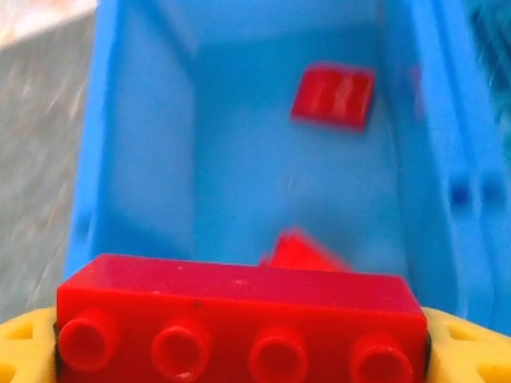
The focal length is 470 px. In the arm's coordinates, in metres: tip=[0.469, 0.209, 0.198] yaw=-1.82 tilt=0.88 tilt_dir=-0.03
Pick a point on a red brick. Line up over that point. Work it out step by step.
Red brick: pixel (238, 309)
Going straight down, the gripper lands at: (247, 336)
Gap right in the image ≈ 0.006 m
Gap up in the image ≈ 0.002 m
Image right, in the arm's axes = (cos(yaw), sin(yaw)) = (cos(-1.82), sin(-1.82)) = (-0.247, -0.969)
Image up, in the arm's axes = (-sin(yaw), cos(yaw)) = (0.969, -0.247)
Move = gap right × image right + gap up × image up = 0.006 × (-0.247, -0.969) + 0.002 × (0.969, -0.247) = (0.000, -0.006) m
Goal = tip + move = (0.469, 0.209) + (0.000, -0.006) = (0.469, 0.203) m
Length of the move = √(0.000² + (-0.006)²) = 0.006 m
Lined up before moving (within 0.02 m)? 0.006 < 0.02, so yes
